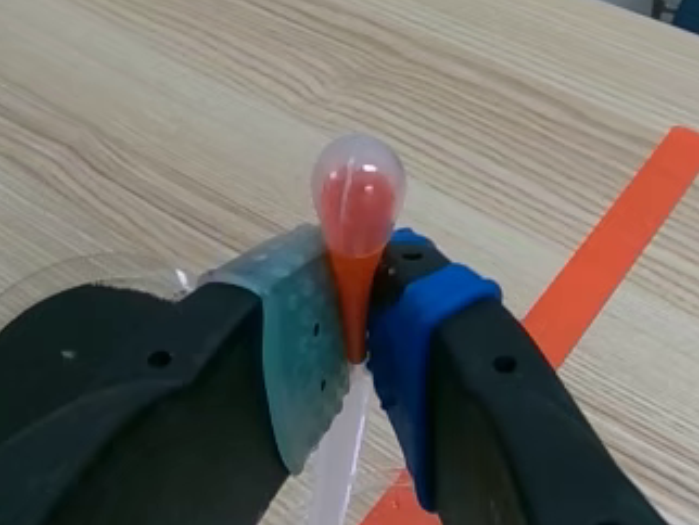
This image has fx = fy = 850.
Q: What distance separates the surface at (x=142, y=480) from the camera?
A: Approximately 0.080 m.
Q: Guess how far the surface at (x=318, y=72) is from the lens.
A: Approximately 0.379 m.
Q: What's the z-distance of the dropper @ (x=352, y=209) from the camera?
A: Approximately 0.106 m.
